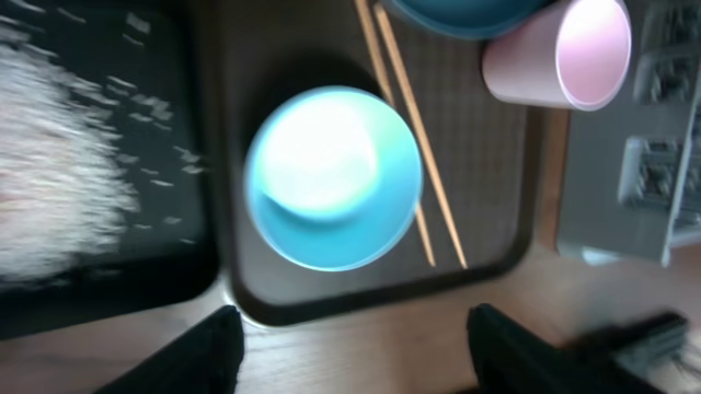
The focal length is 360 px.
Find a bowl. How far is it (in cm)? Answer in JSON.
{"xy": [332, 229], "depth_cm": 28.1}
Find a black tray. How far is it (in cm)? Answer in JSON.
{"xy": [485, 131], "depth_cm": 32.9}
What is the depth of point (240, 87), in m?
0.243
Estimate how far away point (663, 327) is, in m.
0.498
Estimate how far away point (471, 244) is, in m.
0.348
